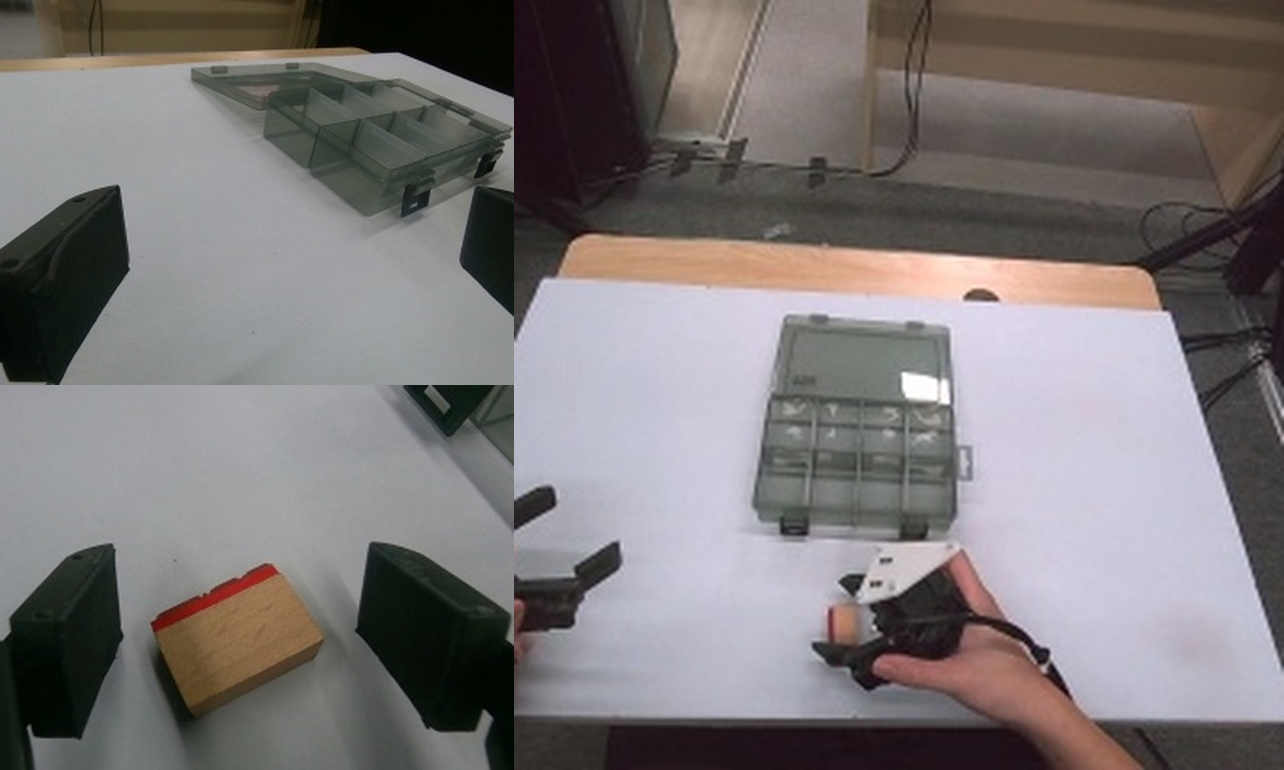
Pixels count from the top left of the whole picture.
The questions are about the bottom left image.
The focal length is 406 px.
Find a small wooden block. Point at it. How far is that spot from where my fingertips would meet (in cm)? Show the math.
Where the fingertips would meet: at (243, 603), depth ≈ 11.2 cm
Small wooden block: at (237, 637), depth ≈ 9.4 cm
Ahead = object depth − fingertip depth = 9.4 − 11.2 = -1.8 cm
Right of the fingertips ≈ -0.3 cm
Down from the fingertips ≈ 0.7 cm
Total distance = √(ahead² + right² + down²) = √((-1.8)² + (-0.3)² + 0.7²) = 2.0 cm
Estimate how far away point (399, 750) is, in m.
0.09
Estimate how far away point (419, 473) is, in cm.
12.9
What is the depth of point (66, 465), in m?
0.14
